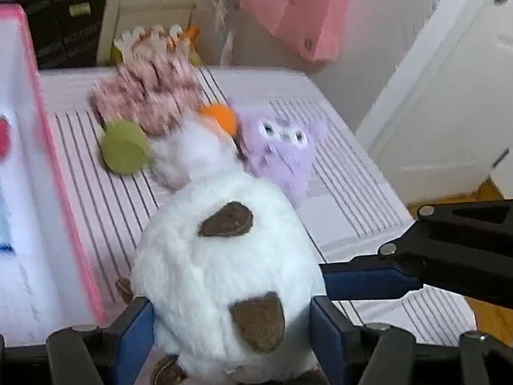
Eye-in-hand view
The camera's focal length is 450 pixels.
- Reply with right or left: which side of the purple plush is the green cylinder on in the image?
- left
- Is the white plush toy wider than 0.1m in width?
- nope
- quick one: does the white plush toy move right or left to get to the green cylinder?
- left
